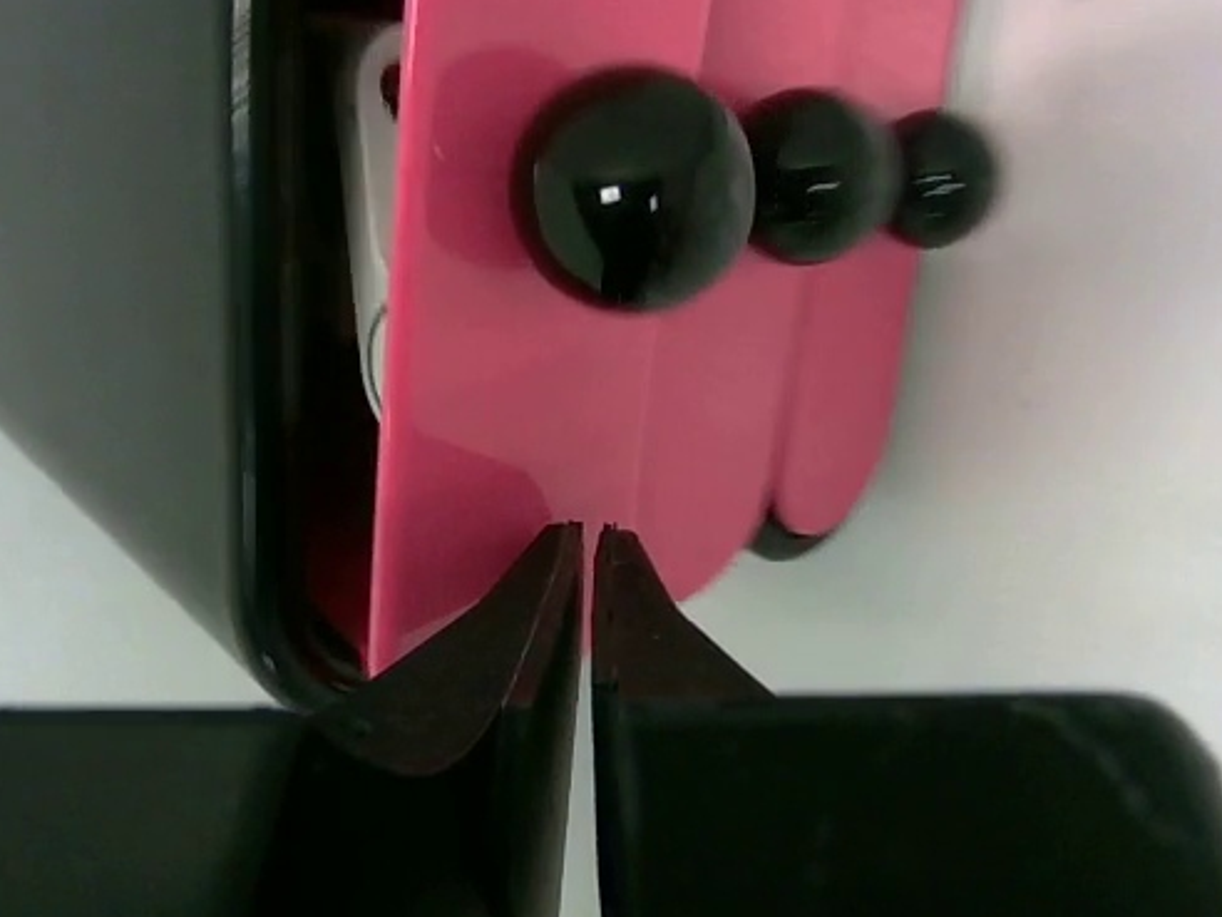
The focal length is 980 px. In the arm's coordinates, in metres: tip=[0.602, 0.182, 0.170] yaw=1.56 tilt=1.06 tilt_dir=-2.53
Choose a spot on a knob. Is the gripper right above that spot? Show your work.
Knob: pixel (637, 160)
Going straight down, the gripper lands at: (583, 544)
Error right in the image ≈ 0.023 m
Error up in the image ≈ 0.053 m
Image right, in the arm's axes = (cos(yaw), sin(yaw)) = (cos(1.56), sin(1.56)) = (0.011, 1.000)
Image up, in the arm's axes = (-sin(yaw), cos(yaw)) = (-1.000, 0.011)
Move = error right × image right + error up × image up = 0.023 × (0.011, 1.000) + 0.053 × (-1.000, 0.011) = (-0.053, 0.024) m
Goal = tip + move = (0.602, 0.182) + (-0.053, 0.024) = (0.549, 0.206) m
Distance to move = √((-0.053)² + 0.024²) = 0.058 m
Lined up (within 0.02 m)? 0.058 ≥ 0.02, so no
